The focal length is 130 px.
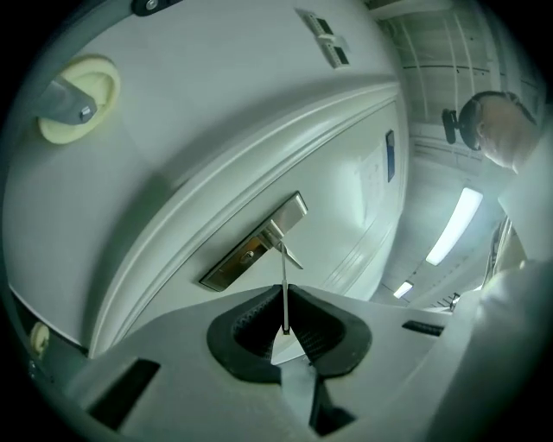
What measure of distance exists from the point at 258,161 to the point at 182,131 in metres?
0.14

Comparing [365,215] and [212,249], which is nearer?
[212,249]

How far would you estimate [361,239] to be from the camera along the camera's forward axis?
670 mm

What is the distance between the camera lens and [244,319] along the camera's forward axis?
57 millimetres

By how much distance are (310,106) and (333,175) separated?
208 mm

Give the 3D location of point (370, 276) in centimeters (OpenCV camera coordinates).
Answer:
(101.6, 63.7, 123.7)

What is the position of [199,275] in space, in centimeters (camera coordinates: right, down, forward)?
(-19.1, 13.1, 26.6)

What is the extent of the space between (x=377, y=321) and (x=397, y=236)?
200.1 cm

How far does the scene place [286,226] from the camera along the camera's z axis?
1.118ft

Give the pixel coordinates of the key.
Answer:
(284, 279)

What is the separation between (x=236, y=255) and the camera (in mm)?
290

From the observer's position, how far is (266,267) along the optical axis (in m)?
0.37

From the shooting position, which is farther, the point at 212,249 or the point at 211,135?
the point at 212,249

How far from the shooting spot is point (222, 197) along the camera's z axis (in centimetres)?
22.2

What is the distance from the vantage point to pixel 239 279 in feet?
1.10

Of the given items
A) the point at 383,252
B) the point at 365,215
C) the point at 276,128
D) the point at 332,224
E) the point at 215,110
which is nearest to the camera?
the point at 215,110

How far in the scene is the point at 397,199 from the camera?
84.1 cm

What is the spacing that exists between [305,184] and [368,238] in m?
0.67
